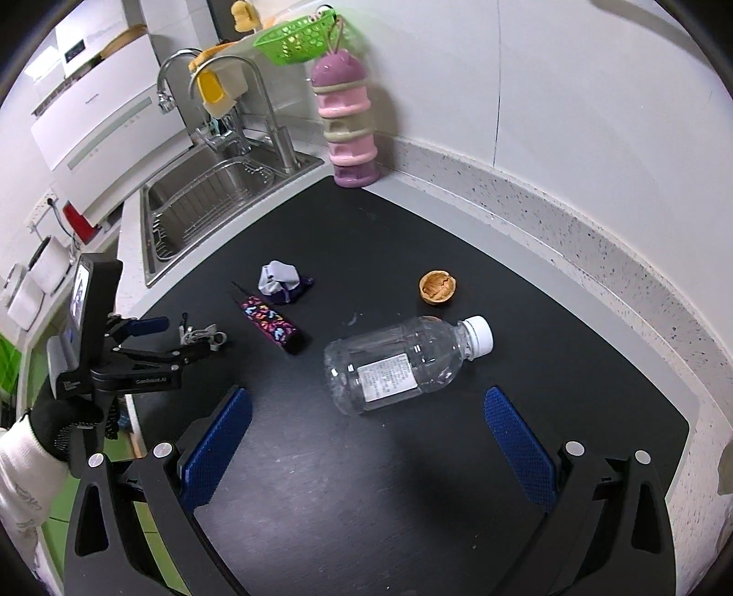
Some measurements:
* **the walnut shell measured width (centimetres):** 4
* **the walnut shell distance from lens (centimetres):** 27
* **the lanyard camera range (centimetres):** 28
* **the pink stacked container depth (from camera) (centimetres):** 32
